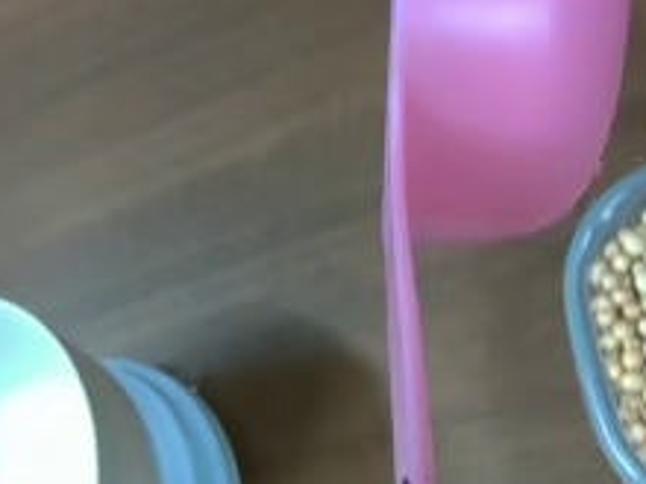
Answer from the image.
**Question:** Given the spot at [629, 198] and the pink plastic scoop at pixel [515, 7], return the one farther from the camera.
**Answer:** The spot at [629, 198]

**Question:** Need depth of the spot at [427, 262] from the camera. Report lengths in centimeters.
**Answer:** 40.3 centimetres

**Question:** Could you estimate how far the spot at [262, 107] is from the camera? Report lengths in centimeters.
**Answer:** 47.5 centimetres

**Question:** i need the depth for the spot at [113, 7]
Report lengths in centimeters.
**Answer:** 55.3 centimetres

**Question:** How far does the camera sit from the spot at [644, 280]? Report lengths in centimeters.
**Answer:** 28.5 centimetres

